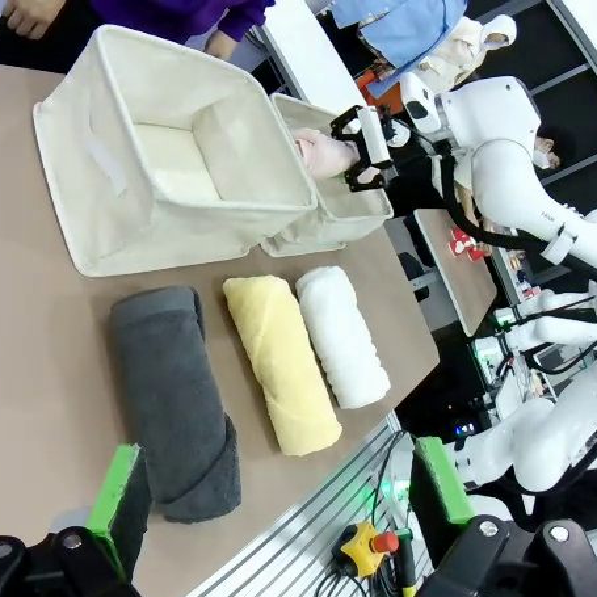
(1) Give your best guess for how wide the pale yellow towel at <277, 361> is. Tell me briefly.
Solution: Around 7 cm across.
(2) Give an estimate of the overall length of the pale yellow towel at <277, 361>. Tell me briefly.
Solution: Maybe 21 cm.
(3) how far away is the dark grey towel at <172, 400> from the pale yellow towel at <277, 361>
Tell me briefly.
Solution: ~18 cm
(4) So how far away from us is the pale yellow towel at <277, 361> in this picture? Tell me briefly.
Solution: The pale yellow towel at <277, 361> sits about 54 cm away.
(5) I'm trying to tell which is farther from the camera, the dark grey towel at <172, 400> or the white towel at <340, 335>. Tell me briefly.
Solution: That would be the white towel.
